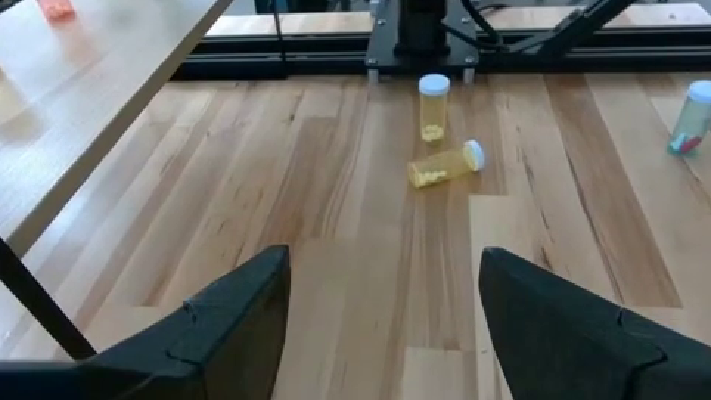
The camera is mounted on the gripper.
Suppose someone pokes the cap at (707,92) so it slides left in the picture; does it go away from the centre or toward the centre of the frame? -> toward the centre
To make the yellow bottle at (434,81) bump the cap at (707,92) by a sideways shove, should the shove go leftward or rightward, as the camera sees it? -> rightward
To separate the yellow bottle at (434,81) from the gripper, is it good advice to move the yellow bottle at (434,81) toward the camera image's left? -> no
